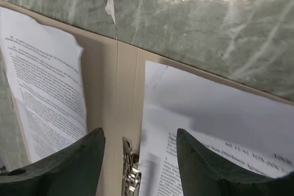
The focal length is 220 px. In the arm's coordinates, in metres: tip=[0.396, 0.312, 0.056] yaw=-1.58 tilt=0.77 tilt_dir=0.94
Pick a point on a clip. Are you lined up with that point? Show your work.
Clip: pixel (131, 182)
Going straight down, the gripper lands at: (167, 115)
Error right in the picture ≈ -0.041 m
Error up in the picture ≈ -0.096 m
Picture right, in the arm's axes = (cos(yaw), sin(yaw)) = (cos(-1.58), sin(-1.58)) = (-0.009, -1.000)
Picture up, in the arm's axes = (-sin(yaw), cos(yaw)) = (1.000, -0.009)
Move = error right · picture right + error up · picture up = -0.041 · (-0.009, -1.000) + (-0.096) · (1.000, -0.009) = (-0.096, 0.042) m
Target = tip + move = (0.396, 0.312) + (-0.096, 0.042) = (0.300, 0.354) m
Distance to move = √((-0.096)² + 0.042²) = 0.105 m
Lined up (within 0.02 m)? 0.105 ≥ 0.02, so no
